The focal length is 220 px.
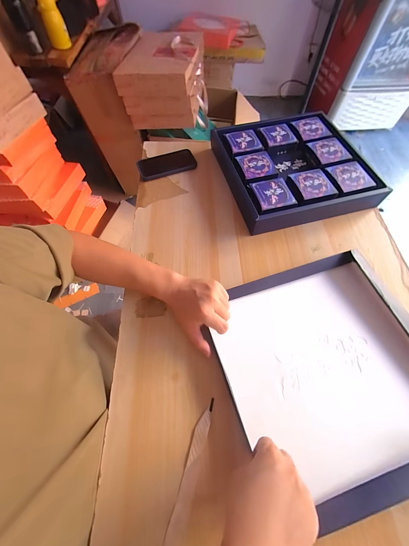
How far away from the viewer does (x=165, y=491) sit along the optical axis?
310 mm

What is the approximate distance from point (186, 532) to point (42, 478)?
216 millimetres

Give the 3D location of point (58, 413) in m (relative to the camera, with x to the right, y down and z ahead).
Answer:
(-0.167, 0.161, 0.256)

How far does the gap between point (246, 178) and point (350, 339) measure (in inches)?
16.49

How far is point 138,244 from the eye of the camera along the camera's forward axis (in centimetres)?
51.6

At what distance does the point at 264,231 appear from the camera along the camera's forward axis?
1.754 feet

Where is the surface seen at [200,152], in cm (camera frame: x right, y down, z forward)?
(-1.3, -37.0, 68.7)

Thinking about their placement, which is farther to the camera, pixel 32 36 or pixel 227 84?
pixel 227 84

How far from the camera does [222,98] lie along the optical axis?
4.950 ft

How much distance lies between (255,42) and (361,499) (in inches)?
99.38

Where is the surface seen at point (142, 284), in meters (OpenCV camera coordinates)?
(-0.115, 0.021, 0.418)

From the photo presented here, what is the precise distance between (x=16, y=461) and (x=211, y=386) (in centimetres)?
25.2

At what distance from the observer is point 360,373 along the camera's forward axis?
39.1cm

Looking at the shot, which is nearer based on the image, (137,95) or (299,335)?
(299,335)

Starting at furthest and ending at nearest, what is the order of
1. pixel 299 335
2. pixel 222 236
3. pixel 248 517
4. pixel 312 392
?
pixel 222 236 > pixel 299 335 > pixel 312 392 > pixel 248 517

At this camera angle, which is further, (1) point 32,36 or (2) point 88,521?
(1) point 32,36

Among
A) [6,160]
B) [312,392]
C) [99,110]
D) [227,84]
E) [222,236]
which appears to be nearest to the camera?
[312,392]

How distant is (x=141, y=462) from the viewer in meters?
0.327

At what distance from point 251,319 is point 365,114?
2.703 m

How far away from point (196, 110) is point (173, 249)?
3.585ft

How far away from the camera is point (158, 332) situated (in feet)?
1.390

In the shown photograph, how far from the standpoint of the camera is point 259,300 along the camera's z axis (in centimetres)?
44.7

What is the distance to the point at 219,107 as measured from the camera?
1470 millimetres
